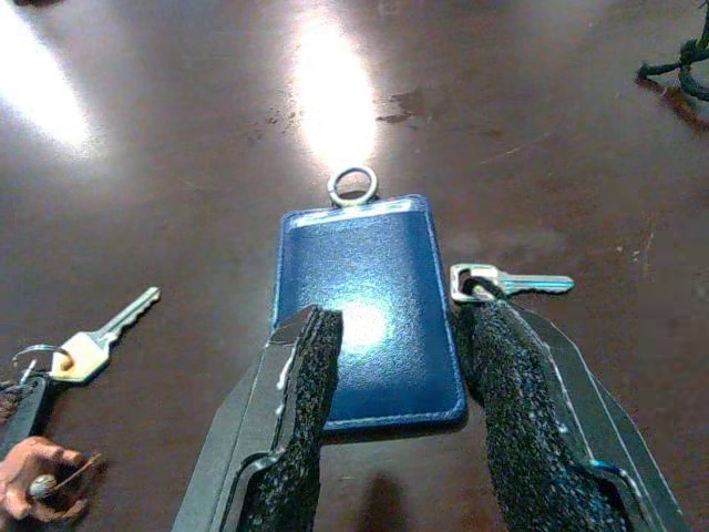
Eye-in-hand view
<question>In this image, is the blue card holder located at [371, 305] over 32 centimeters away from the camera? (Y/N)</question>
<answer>N</answer>
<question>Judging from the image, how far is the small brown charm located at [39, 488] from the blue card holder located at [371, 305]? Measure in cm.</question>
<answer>12.5 centimeters</answer>
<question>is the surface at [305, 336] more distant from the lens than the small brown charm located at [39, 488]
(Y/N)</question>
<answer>N</answer>
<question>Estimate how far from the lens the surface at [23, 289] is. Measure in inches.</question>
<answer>8.3 inches</answer>
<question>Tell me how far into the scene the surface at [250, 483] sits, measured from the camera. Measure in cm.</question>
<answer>6.2 centimeters</answer>
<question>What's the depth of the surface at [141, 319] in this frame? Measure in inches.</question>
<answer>7.5 inches</answer>
